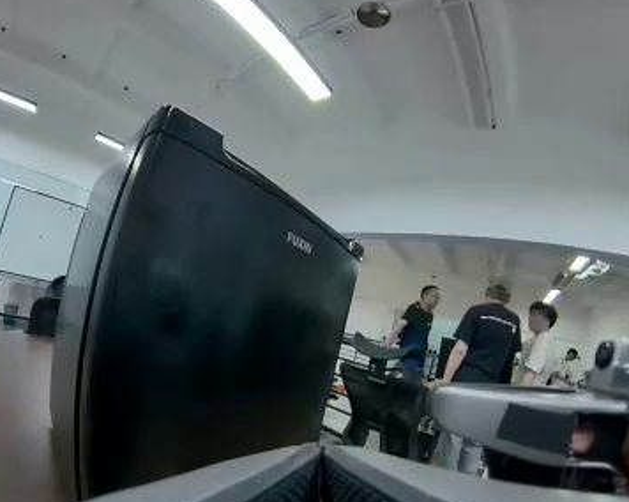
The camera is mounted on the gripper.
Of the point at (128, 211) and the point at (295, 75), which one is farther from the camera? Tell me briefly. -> Farther: the point at (295, 75)
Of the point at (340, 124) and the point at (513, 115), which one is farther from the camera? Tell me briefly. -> Farther: the point at (340, 124)
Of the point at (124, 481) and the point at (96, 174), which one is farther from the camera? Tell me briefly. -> Farther: the point at (96, 174)
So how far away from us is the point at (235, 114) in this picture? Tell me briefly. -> That's 12.8 feet.
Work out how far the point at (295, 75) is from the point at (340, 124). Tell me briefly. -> That's roughly 5.8 feet.
